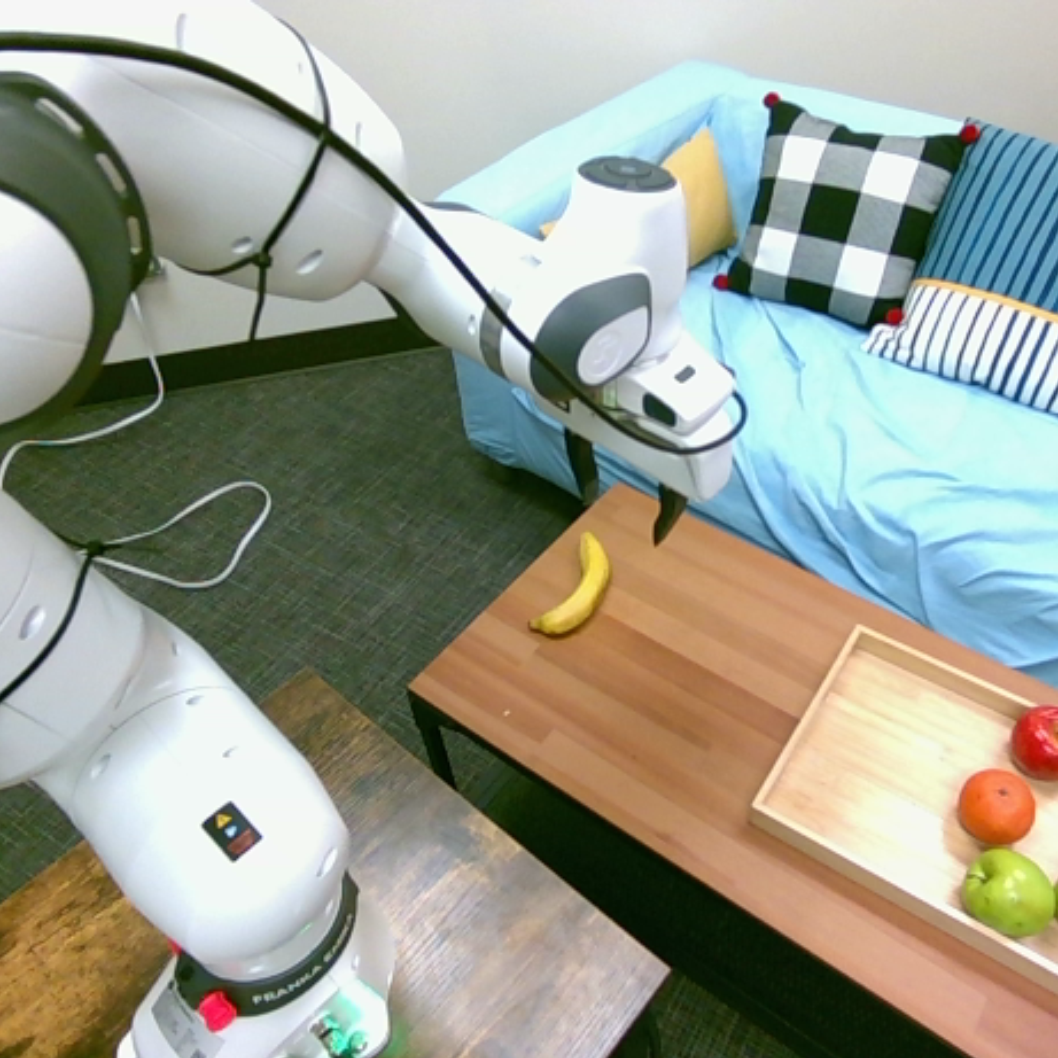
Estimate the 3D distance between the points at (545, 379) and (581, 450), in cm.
24.5
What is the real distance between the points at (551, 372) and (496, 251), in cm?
9.6
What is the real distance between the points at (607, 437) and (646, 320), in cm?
18.4
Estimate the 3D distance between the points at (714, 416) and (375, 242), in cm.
37.5
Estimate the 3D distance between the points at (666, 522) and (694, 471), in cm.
9.6
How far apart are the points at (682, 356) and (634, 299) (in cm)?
11.8
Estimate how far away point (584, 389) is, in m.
0.64
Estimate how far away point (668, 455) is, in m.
0.77
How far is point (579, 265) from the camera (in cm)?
61.0
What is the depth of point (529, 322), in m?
0.61
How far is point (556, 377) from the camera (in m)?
0.62
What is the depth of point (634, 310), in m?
0.62
